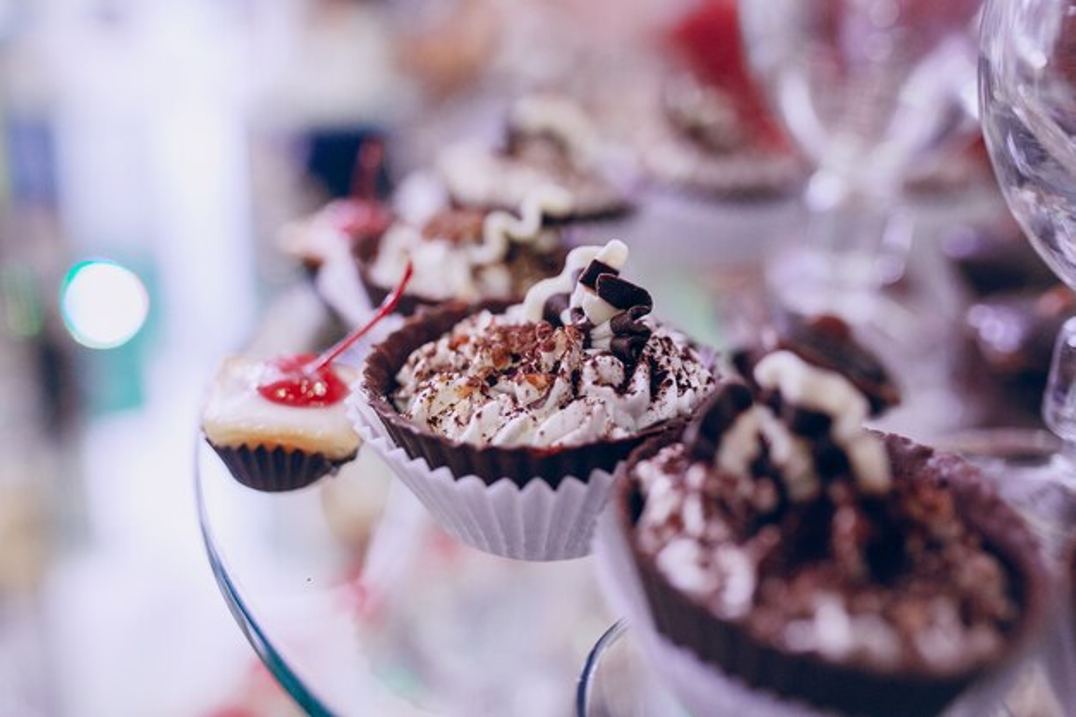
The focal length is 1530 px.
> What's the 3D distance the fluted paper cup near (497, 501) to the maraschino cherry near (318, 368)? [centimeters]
5.2 cm.
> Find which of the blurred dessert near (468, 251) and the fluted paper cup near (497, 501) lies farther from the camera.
The blurred dessert.
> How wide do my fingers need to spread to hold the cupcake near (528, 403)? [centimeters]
5.6 cm.
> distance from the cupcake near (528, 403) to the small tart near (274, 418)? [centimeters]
5.1 cm.
